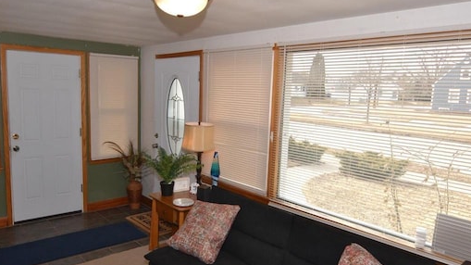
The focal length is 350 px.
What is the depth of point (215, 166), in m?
3.770
